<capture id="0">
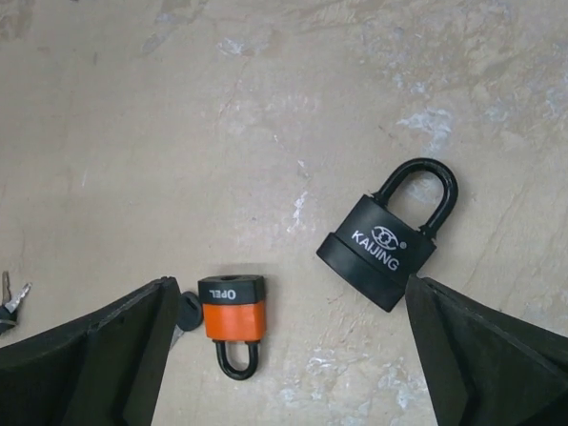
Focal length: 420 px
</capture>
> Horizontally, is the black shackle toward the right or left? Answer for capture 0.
Right.
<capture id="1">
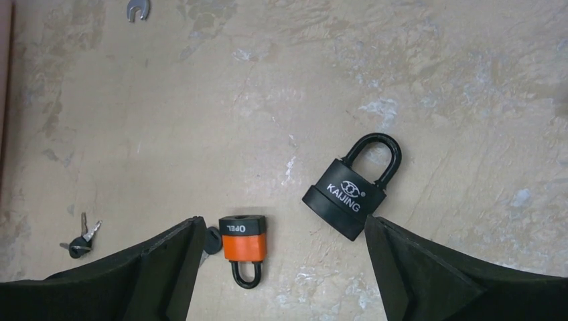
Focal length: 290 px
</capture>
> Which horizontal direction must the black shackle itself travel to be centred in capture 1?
Left.
